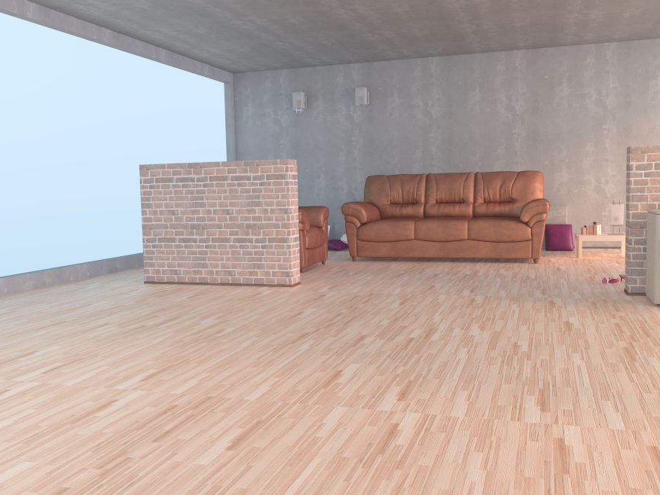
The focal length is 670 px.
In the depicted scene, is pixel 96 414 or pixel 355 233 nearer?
pixel 96 414

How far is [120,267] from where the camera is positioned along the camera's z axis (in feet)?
22.9

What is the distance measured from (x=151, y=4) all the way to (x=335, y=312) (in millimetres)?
3412

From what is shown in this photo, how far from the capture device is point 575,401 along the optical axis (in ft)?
8.11

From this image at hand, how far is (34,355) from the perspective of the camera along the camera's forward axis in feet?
11.1

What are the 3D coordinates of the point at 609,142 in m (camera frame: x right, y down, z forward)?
(3.38, -1.26, 8.07)

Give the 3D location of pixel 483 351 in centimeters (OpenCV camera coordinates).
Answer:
(75, 51, 325)

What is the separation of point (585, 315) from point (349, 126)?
18.1 feet

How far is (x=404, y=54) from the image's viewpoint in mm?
8410

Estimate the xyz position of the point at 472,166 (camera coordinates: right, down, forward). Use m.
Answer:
(1.83, -1.04, 8.59)

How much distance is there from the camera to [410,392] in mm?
2627

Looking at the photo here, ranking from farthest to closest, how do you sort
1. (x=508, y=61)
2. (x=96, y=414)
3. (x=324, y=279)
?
(x=508, y=61), (x=324, y=279), (x=96, y=414)

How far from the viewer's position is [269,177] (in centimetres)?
553

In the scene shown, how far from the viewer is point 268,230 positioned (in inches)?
219

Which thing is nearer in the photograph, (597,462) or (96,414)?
(597,462)

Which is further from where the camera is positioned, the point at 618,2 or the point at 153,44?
the point at 153,44

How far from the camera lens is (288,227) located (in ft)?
18.1

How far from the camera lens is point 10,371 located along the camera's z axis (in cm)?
309

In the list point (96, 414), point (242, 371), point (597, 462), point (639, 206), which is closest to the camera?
point (597, 462)

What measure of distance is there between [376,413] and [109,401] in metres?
1.05

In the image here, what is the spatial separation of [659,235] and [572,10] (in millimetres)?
3135

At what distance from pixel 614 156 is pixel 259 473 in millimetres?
7359

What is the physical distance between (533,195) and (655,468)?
5.80 meters
